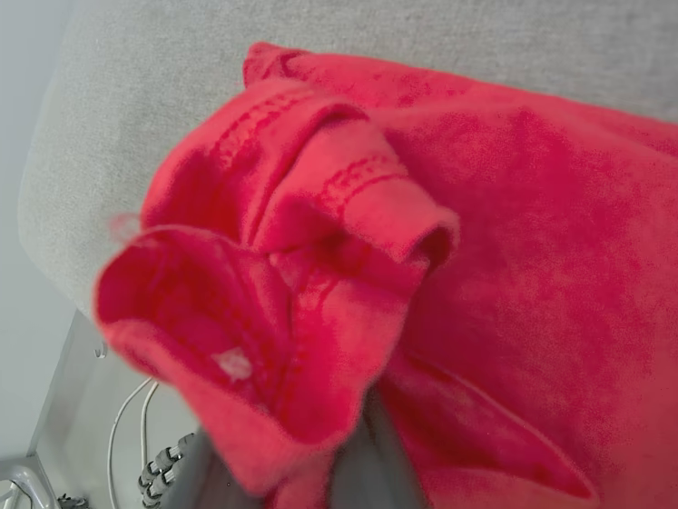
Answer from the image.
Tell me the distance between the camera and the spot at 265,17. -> About 254mm.
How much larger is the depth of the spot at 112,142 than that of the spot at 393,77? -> About 176mm.
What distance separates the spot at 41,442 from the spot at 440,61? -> About 1241mm.
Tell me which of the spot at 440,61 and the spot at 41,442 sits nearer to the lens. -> The spot at 440,61.
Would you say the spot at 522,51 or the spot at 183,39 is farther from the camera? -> The spot at 183,39.
